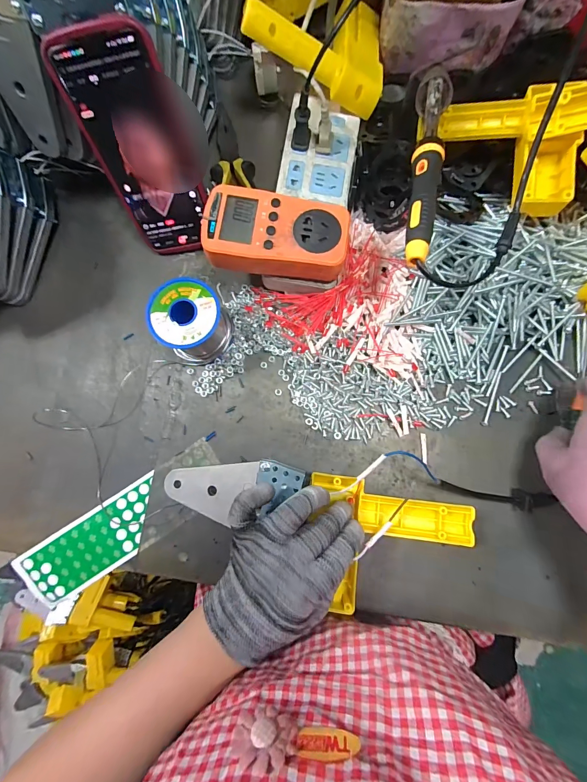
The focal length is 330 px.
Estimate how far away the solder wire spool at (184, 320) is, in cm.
32.6
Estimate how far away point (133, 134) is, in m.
0.296
